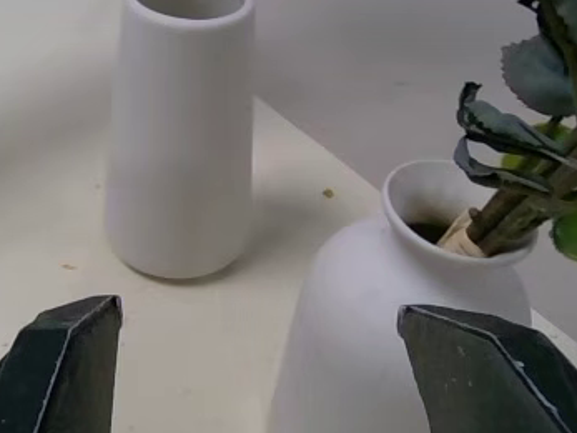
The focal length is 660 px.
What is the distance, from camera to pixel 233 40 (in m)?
0.275

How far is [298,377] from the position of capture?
9.30 inches

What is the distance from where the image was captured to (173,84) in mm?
270

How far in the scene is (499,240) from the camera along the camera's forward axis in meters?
0.198

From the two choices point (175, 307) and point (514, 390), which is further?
point (175, 307)

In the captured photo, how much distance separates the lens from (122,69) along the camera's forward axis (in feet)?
0.912

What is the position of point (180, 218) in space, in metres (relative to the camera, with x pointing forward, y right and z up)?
(0.311, -0.052, -0.001)

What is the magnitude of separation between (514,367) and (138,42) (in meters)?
0.226

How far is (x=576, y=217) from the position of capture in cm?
17.5

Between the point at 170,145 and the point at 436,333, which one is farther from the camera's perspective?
the point at 170,145

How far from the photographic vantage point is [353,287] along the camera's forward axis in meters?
0.212

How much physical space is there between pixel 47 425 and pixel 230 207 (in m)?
0.267

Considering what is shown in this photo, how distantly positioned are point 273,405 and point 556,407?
0.215m

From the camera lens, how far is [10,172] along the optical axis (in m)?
0.390

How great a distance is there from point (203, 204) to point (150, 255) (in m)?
0.040

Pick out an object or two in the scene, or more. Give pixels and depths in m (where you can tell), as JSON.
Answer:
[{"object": "bottle", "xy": [378, 353]}, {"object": "cylinder", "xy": [182, 122], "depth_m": 0.281}]

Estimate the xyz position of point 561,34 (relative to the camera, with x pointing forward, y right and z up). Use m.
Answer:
(0.136, 0.052, 0.035)

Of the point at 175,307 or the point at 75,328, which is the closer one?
the point at 75,328
